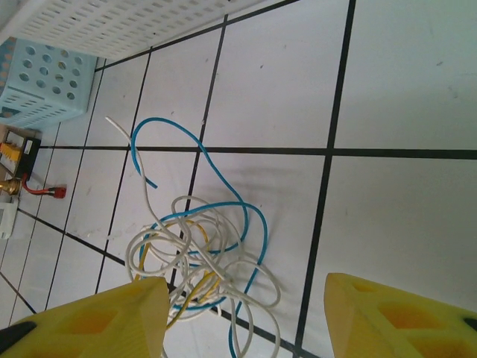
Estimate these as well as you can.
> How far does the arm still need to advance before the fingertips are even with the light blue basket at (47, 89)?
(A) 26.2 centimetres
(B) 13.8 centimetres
(A)
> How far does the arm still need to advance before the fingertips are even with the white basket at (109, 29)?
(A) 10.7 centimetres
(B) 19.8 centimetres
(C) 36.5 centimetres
(B)
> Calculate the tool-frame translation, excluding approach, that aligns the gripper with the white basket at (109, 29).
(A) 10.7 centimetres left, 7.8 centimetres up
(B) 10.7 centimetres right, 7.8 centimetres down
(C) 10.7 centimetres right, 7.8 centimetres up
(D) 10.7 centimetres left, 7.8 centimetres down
(A)
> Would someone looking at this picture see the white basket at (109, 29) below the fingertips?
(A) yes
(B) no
(B)
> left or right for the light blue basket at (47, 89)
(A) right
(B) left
(B)
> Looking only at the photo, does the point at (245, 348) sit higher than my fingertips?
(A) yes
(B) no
(B)
